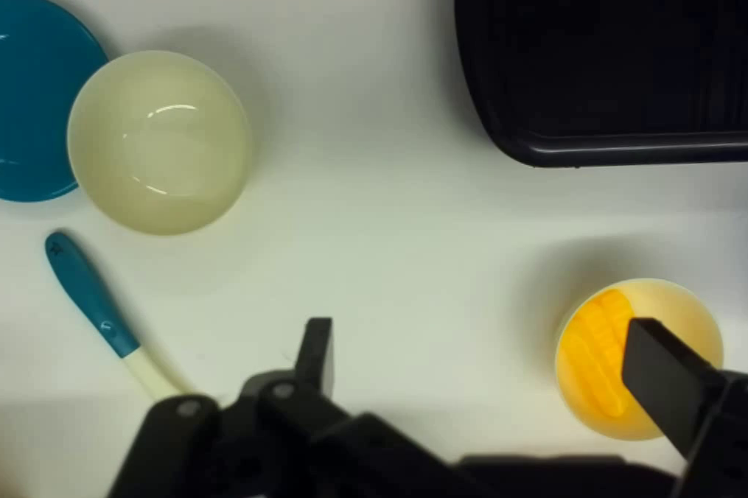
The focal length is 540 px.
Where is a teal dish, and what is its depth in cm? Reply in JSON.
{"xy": [1, 96], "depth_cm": 26.9}
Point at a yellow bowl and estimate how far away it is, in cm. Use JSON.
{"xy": [679, 305], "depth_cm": 26.3}
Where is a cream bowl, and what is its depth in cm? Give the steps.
Position in the image: (159, 144)
Opposite edges: (88, 197), (232, 87)
Apparent span = √((232 - 88)² + (197 - 87)²) = 181 px
Physical span ≈ 8.3 cm
Depth = focal length × physical span / apparent span = 540 × 8.3 / 181 = 24.8 cm
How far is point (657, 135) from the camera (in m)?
0.257
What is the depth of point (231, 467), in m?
0.112
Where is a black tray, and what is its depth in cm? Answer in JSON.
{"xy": [635, 74], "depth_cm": 27.5}
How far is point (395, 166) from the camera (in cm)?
28.3
